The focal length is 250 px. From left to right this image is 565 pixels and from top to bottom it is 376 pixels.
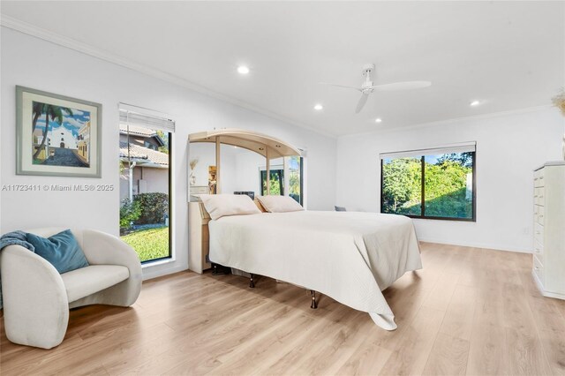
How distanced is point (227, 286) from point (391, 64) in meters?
3.10

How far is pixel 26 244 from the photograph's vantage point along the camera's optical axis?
1803 mm

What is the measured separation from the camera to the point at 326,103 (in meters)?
4.16

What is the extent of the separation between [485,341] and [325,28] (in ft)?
8.97

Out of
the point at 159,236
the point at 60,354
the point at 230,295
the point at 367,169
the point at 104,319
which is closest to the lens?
the point at 60,354

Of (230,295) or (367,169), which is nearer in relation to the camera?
(230,295)

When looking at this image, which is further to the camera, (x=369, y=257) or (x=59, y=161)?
(x=59, y=161)

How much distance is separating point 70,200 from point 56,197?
0.11 metres

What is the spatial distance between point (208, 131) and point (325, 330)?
282cm

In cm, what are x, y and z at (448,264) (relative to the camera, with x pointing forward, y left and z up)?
(363, -240, -110)

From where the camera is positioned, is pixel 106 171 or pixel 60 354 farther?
pixel 106 171

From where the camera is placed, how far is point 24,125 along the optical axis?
2.21 m

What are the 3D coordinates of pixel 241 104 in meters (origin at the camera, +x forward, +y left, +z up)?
(4.10, 0.67, 1.36)

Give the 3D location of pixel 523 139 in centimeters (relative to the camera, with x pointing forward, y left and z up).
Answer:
(436, -418, 85)

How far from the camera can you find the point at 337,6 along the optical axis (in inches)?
77.6

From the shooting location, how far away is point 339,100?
397 centimetres

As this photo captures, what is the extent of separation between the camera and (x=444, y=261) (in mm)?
3771

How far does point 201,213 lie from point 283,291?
141 centimetres

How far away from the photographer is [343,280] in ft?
6.50

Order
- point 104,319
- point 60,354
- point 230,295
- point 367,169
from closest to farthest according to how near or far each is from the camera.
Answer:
1. point 60,354
2. point 104,319
3. point 230,295
4. point 367,169

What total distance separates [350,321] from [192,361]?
1.20 meters

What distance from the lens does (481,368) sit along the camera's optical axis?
148cm

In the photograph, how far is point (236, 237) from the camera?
2.84m
